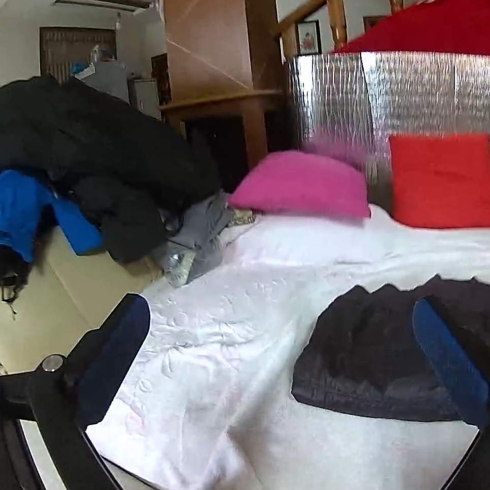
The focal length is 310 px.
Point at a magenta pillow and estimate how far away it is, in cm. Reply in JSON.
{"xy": [290, 181], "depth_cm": 87.5}
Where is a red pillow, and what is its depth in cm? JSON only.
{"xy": [442, 177], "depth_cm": 98.9}
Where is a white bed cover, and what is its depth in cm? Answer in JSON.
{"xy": [205, 417], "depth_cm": 37.4}
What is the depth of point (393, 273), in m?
0.703
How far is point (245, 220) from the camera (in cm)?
91.4
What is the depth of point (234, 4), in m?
0.973
